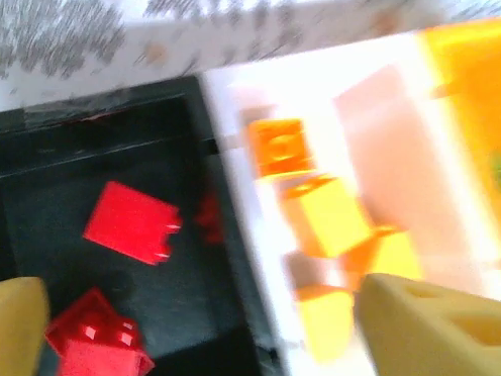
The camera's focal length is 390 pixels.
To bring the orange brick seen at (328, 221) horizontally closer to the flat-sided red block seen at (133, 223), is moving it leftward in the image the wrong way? no
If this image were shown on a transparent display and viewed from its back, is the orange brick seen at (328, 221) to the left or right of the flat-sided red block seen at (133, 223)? left
